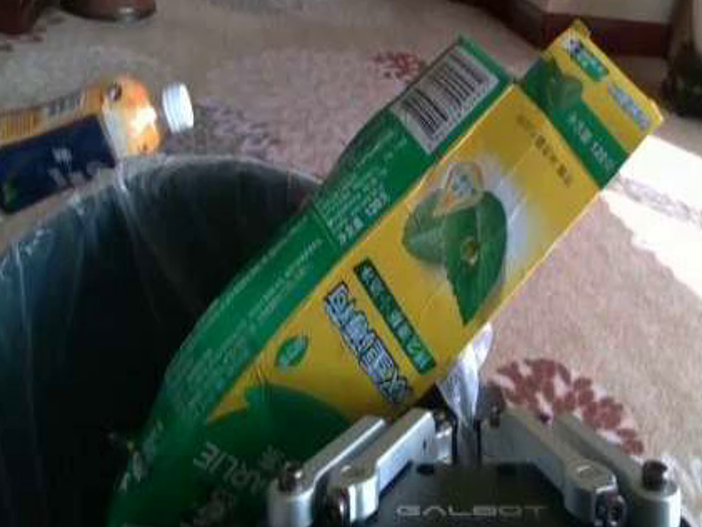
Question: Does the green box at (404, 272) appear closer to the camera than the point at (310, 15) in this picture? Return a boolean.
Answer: true

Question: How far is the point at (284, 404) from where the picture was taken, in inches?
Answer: That's 6.6 in.

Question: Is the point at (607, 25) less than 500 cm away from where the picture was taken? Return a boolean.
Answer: true

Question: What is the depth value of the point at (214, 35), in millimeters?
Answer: Maybe 1458 mm.

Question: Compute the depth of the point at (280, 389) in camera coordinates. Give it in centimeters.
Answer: That's 16.6 cm.

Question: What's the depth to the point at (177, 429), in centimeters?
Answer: It's roughly 17.0 cm from the lens.

